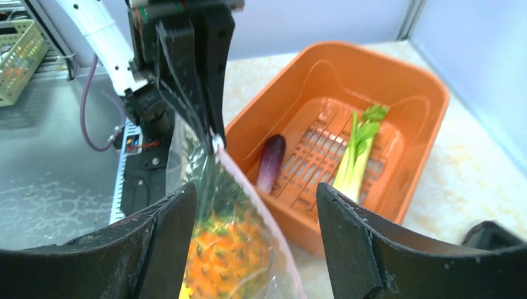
If the purple eggplant were put where the pineapple is and the pineapple where the purple eggplant is, would the pineapple be moving away from the camera?
Yes.
If paint floods the photo upward from the bottom, does the purple eggplant stay clear of it longer than the pineapple?
Yes.
Turn the image a quarter turn anticlockwise: which of the pineapple or the purple eggplant is then nearer the left-hand edge?
The purple eggplant.
To touch the pineapple, would the camera have to travel farther than the purple eggplant is from it?
No.
